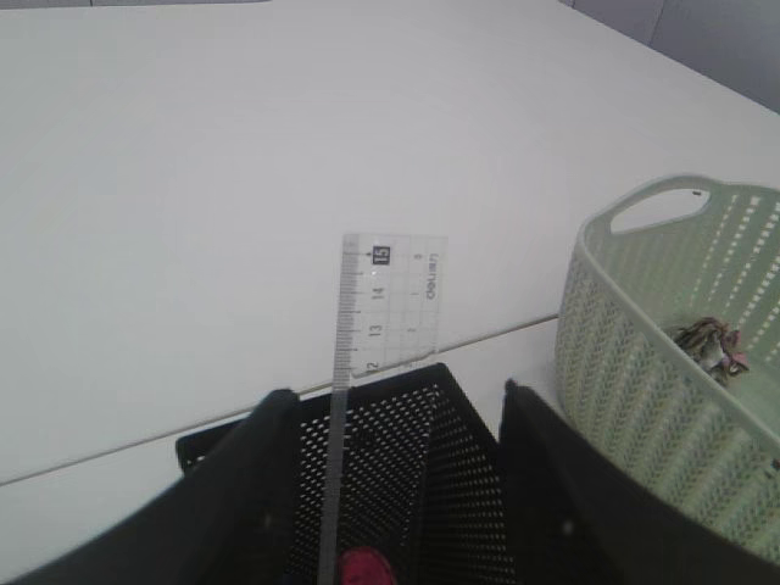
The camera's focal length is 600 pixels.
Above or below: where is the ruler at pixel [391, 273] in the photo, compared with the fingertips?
The ruler at pixel [391, 273] appears above the fingertips in the photo.
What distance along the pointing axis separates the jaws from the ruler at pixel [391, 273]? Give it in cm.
4.2cm from the fingertips.
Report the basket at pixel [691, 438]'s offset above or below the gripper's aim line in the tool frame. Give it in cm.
You'd move 5.4cm down.
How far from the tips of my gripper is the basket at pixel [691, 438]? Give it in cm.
Estimated at 13.4cm.
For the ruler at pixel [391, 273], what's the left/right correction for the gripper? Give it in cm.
Best guess: 0.2cm to the left.
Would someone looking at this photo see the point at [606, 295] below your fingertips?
No.
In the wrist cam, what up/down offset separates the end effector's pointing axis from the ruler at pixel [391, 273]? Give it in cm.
Jog 1.7cm up.
